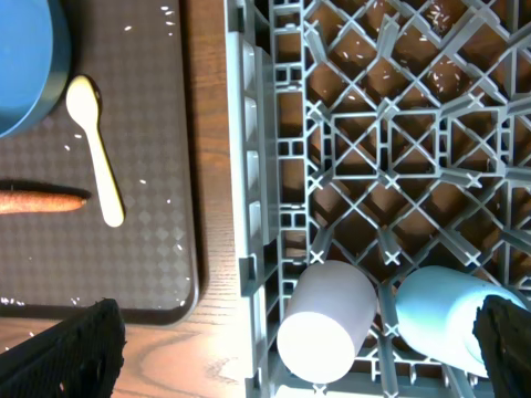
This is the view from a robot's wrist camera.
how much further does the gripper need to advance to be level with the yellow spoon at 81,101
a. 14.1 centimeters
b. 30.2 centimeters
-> b
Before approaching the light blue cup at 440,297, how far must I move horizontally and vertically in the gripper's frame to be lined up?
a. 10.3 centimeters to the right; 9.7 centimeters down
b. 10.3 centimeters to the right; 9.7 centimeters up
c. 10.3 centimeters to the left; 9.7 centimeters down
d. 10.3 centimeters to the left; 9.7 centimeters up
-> a
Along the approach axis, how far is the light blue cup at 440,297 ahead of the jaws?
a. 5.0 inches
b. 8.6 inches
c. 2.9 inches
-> a
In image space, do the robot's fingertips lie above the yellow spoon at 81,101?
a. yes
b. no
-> b
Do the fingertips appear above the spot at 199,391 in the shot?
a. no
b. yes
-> b
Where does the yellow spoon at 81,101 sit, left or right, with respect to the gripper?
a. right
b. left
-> b
